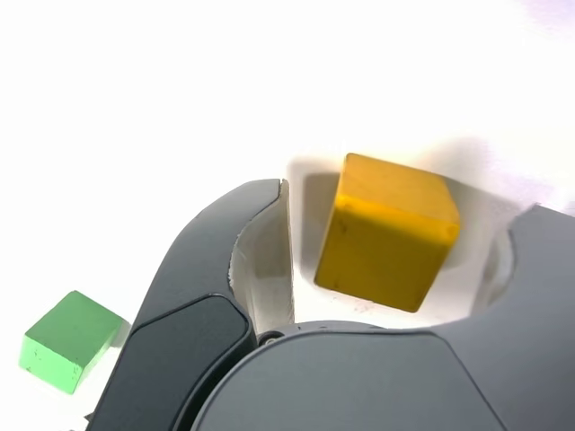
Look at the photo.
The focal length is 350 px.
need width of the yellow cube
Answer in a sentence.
For the yellow cube, the width is 3.9 centimeters.
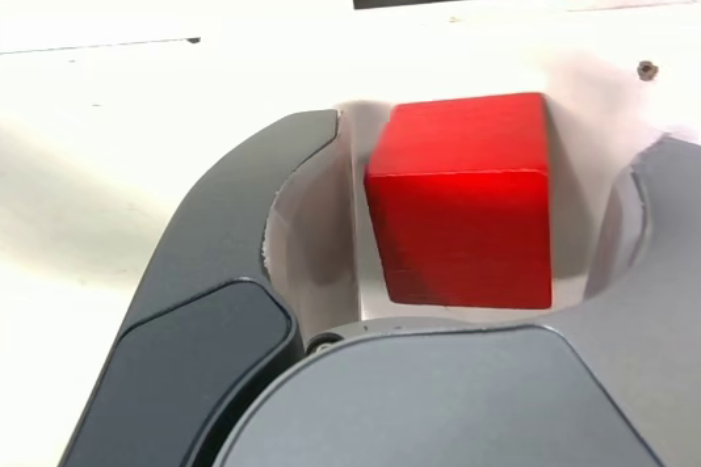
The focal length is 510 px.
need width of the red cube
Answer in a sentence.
For the red cube, the width is 3.9 centimeters.
